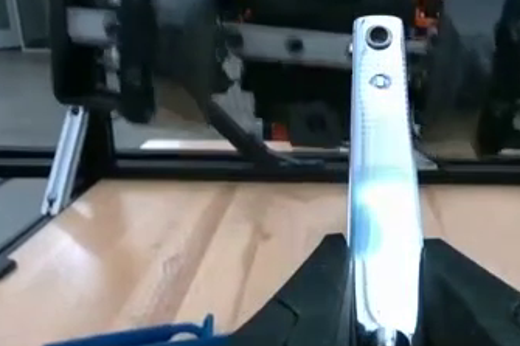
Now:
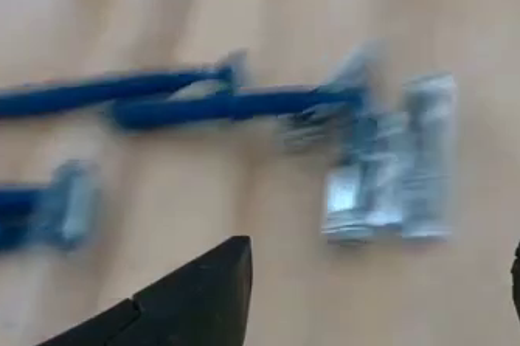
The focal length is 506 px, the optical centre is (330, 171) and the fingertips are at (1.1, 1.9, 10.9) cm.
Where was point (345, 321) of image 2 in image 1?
out of view
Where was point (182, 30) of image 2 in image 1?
[181, 300]
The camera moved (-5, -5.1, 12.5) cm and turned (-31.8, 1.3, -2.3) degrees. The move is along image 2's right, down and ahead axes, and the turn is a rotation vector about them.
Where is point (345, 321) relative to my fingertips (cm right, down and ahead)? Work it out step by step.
Same point in image 1: out of view, so can't triangulate
Estimated depth: about 17.0 cm
Right of the camera = (x - centre x) * depth / focal length = (345 - 330) * 17.0 / 506 = 0.5 cm
Down from the camera = (y - centre y) * depth / focal length = (321 - 171) * 17.0 / 506 = 5.0 cm
Offset = (right, down, depth) - fingertips = (0.5, 5.0, 17.0) - (1.1, 1.9, 10.9) = (-0.6, 3.1, 6.1) cm
If I closed now, would that point be between the fingertips? no
